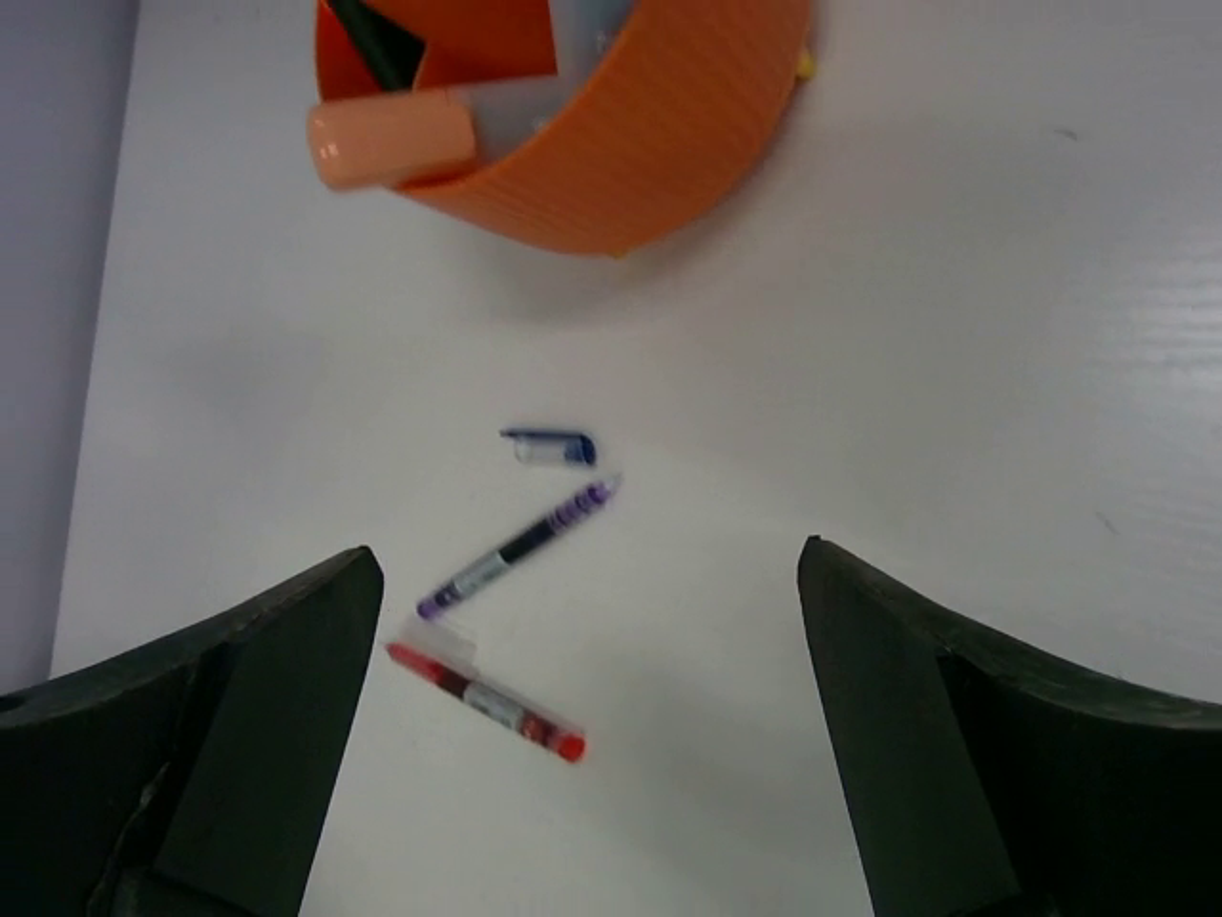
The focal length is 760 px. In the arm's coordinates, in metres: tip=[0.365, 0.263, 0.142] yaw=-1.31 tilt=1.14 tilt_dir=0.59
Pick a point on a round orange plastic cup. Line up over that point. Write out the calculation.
Round orange plastic cup: at (680, 106)
Going straight down, the gripper lands at: (809, 568)
Error right in the picture ~ -0.001 m
Error up in the picture ~ 0.123 m
Picture right, in the arm's axes = (cos(yaw), sin(yaw)) = (cos(-1.31), sin(-1.31)) = (0.258, -0.966)
Picture up, in the arm's axes = (-sin(yaw), cos(yaw)) = (0.966, 0.258)
Move = error right * picture right + error up * picture up = -0.001 * (0.258, -0.966) + 0.123 * (0.966, 0.258) = (0.119, 0.033) m
Goal = tip + move = (0.365, 0.263) + (0.119, 0.033) = (0.484, 0.296) m
Length of the move = sqrt(0.119**2 + 0.033**2) = 0.123 m
Already lined up (within 0.02 m)? 0.123 >= 0.02, so no
